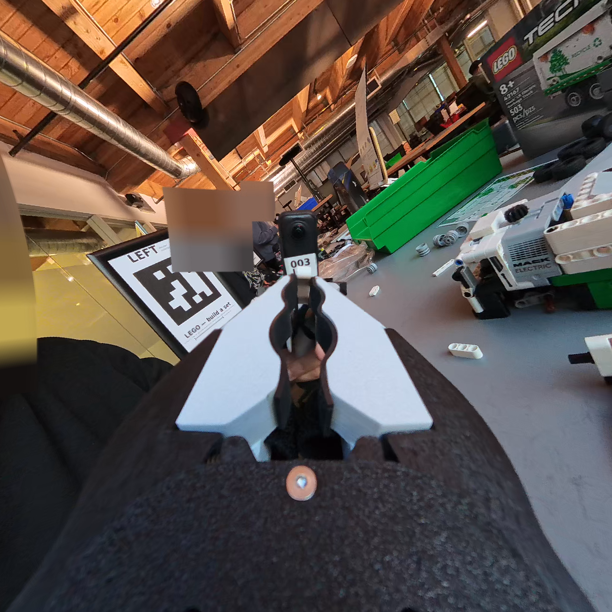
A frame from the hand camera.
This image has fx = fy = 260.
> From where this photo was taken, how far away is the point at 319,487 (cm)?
4.9
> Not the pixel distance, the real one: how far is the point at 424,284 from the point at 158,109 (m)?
4.338
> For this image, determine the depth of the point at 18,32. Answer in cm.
202.7
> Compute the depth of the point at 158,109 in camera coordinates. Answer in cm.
326.9
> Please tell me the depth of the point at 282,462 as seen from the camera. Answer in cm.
5.3
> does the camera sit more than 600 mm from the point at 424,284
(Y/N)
N
